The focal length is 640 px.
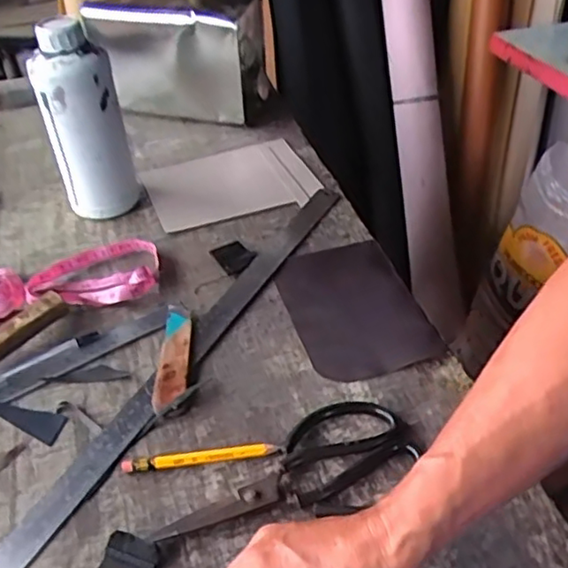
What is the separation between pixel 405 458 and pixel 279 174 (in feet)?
1.50

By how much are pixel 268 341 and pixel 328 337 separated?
0.06 metres

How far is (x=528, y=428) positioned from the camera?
1.147 ft

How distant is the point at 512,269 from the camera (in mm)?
1282

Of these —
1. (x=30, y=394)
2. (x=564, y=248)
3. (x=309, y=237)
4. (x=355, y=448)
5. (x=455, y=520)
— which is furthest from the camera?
(x=564, y=248)

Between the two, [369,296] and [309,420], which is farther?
[369,296]

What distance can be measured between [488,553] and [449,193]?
1542 mm

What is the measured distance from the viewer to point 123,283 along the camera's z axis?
2.230 feet

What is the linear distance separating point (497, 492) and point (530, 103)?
5.571 feet

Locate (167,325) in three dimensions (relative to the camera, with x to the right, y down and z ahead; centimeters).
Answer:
(-11.5, 4.1, 63.1)

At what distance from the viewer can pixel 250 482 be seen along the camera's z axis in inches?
19.42

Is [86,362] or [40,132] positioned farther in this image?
[40,132]

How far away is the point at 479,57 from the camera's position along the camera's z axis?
1.71 metres

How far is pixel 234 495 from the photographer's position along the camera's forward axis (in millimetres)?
483

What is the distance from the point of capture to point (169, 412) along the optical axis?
545 mm

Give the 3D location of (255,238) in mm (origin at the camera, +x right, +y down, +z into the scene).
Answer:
(-33, -51, 744)

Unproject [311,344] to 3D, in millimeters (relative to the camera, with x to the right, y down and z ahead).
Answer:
(25, 57, 599)

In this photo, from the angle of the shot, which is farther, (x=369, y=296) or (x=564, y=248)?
(x=564, y=248)

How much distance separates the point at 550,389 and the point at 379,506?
4.58 inches

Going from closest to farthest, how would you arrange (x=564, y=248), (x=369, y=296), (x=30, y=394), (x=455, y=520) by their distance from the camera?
1. (x=455, y=520)
2. (x=30, y=394)
3. (x=369, y=296)
4. (x=564, y=248)

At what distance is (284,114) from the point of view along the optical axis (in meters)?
1.72

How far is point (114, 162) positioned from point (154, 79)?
0.38m

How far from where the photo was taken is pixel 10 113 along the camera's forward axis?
1054mm
